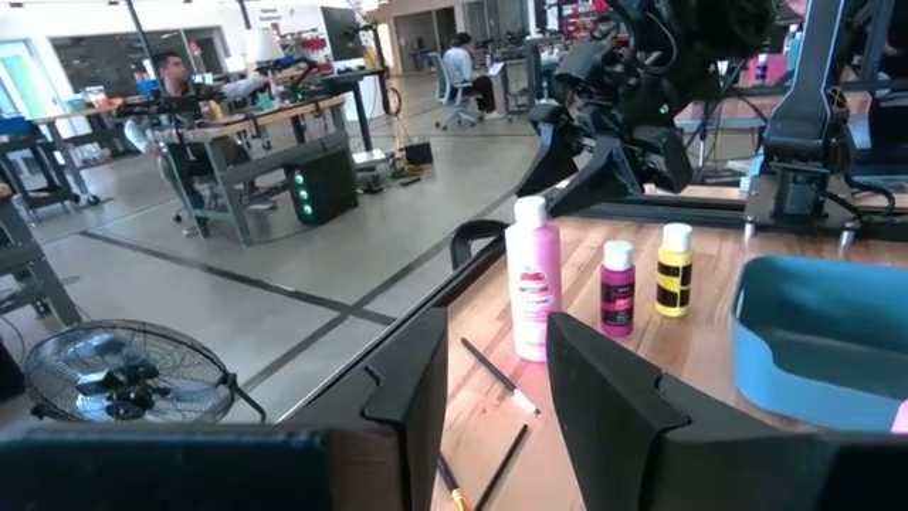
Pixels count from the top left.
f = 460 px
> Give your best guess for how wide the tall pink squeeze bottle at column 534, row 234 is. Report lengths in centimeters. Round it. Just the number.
5
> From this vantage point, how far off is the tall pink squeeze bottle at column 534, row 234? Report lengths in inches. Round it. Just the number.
16
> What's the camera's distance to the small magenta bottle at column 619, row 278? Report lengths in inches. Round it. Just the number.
18
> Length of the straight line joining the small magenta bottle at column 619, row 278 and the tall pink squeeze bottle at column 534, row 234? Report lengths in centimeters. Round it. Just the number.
11
